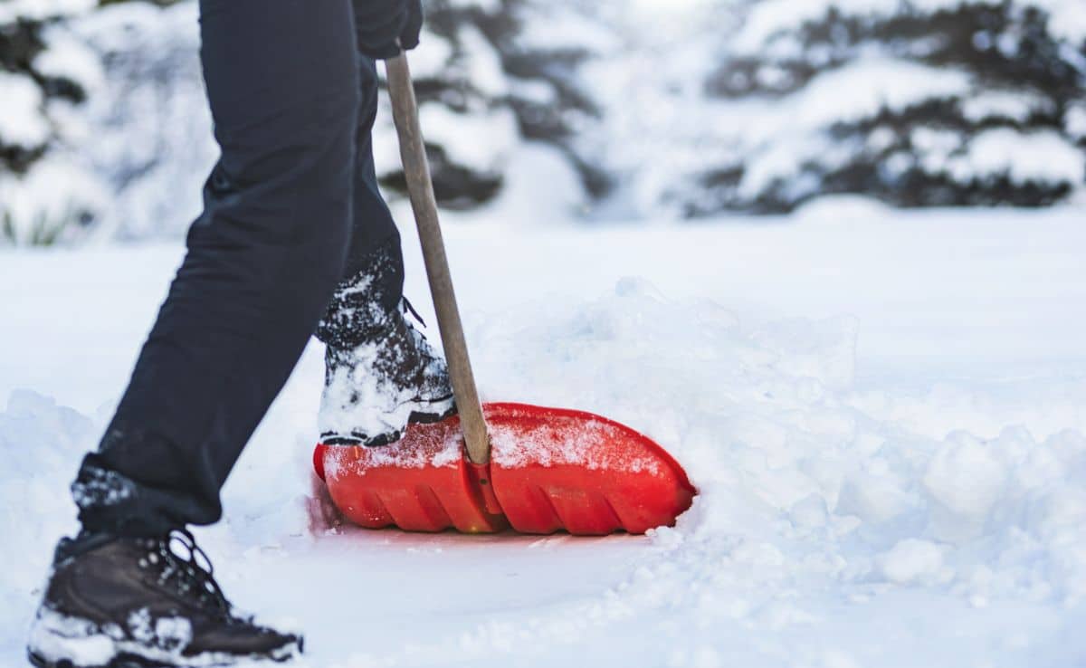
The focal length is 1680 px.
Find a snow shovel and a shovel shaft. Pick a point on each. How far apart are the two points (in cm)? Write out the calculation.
Snow shovel: at (496, 436), depth ≈ 231.1 cm
Shovel shaft: at (436, 256), depth ≈ 219.5 cm
Offset in the image plane ≈ 25.4 cm
Depth offset = 231.1 - 219.5 = 11.6 cm
Total distance = √(offset in the image plane² + depth offset²) = √(25.4² + 11.6²) = 27.9 cm
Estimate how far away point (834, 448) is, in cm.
228.7
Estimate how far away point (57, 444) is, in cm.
234.1
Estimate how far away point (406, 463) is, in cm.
233.8
